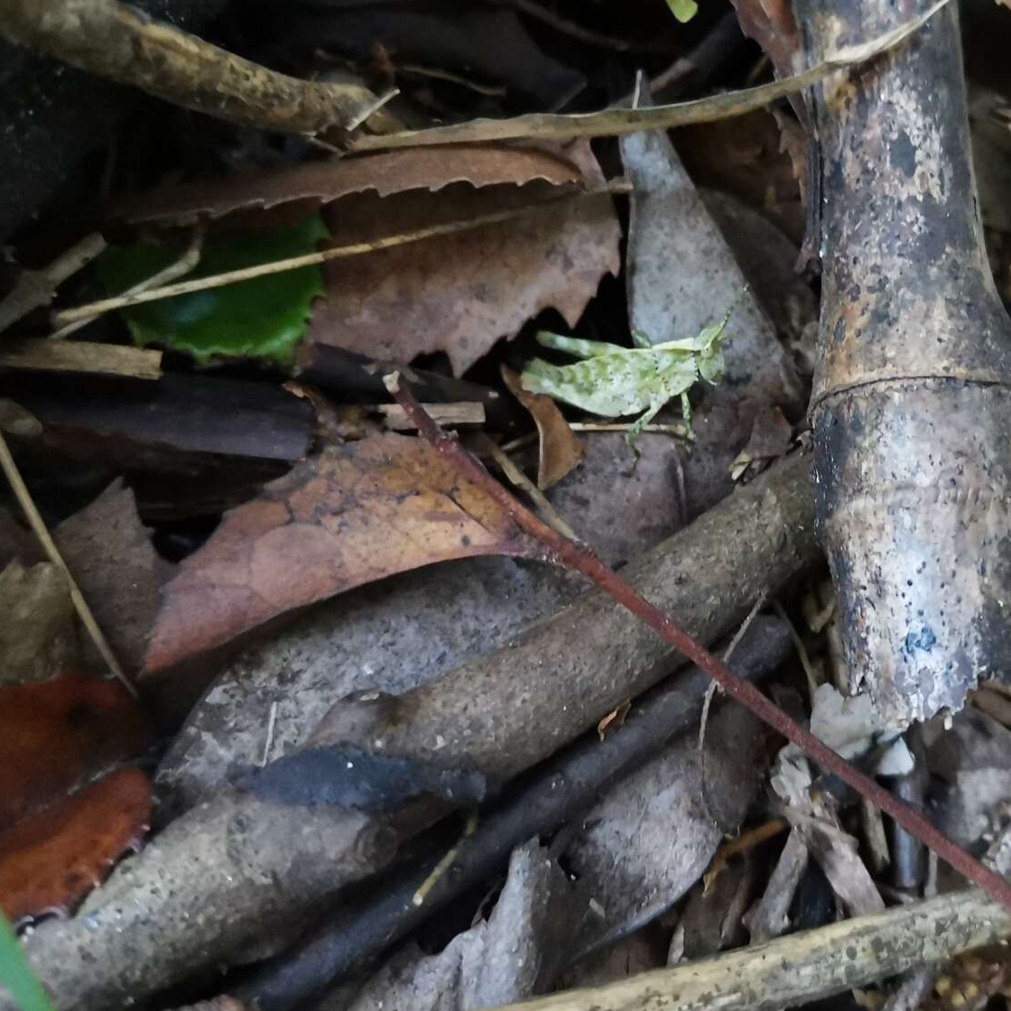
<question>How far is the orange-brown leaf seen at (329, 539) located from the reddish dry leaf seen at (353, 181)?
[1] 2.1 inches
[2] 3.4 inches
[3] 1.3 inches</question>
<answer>[3]</answer>
